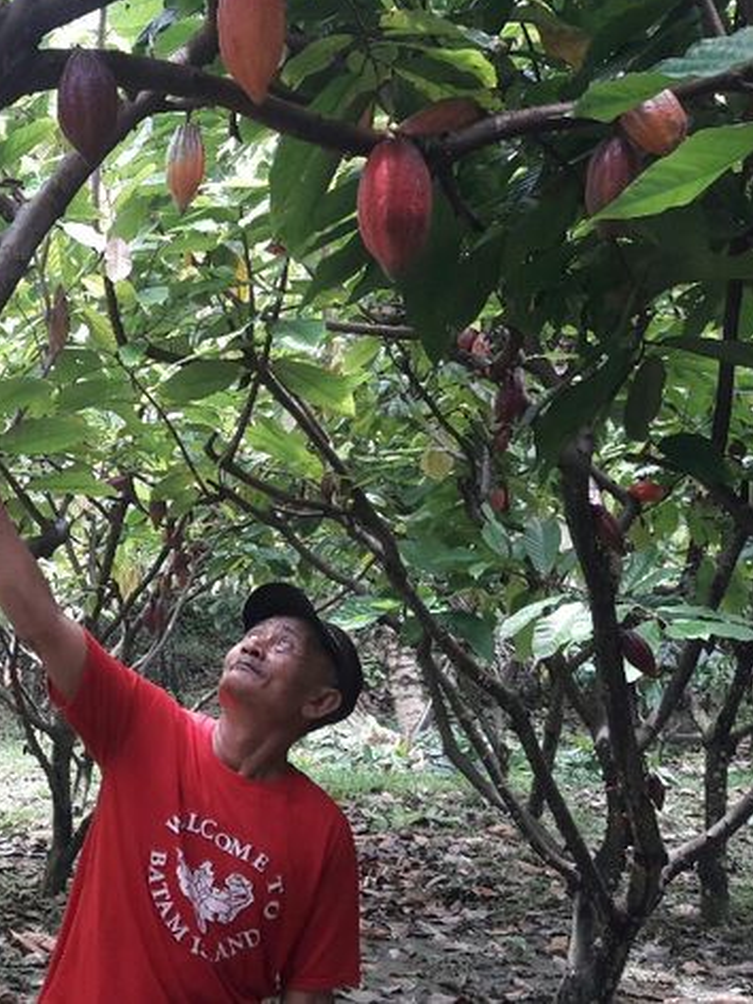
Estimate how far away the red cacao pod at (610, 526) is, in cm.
192.9
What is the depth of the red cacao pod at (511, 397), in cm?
203.1
